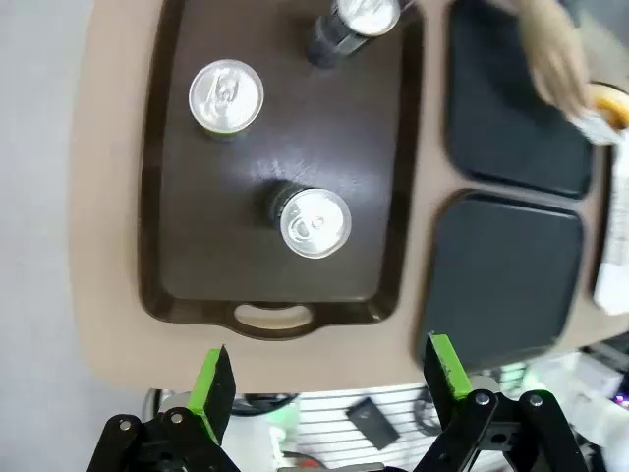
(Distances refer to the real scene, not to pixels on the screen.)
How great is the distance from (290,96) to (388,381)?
1.245 feet

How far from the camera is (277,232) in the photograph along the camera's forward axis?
378mm

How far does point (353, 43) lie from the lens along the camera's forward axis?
268mm

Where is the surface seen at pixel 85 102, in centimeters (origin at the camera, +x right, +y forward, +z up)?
(-23.9, 30.0, 14.5)

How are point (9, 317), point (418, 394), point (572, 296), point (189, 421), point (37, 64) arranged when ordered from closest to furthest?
1. point (189, 421)
2. point (37, 64)
3. point (9, 317)
4. point (572, 296)
5. point (418, 394)

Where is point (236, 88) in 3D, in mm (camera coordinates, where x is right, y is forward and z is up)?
(-54, 230, 106)

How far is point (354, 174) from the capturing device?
1.265 feet

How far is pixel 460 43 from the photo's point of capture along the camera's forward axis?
0.387 meters

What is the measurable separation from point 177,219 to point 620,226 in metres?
0.719

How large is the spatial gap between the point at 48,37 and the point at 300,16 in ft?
0.951

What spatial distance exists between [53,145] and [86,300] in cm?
17.7

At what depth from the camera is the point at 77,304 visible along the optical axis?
1.125ft

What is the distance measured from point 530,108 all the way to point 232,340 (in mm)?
515

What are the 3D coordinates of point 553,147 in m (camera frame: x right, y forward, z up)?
(0.372, 0.454, 0.146)

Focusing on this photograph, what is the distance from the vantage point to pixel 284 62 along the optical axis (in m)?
0.343

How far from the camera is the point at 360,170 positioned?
1.267 ft

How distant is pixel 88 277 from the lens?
0.340 meters

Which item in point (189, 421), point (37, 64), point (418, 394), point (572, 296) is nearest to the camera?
point (189, 421)

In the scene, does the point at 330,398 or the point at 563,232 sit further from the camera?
the point at 330,398

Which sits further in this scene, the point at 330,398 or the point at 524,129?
the point at 330,398

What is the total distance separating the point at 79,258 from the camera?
0.333m

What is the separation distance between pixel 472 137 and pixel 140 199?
0.398m

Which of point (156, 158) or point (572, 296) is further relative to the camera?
point (572, 296)
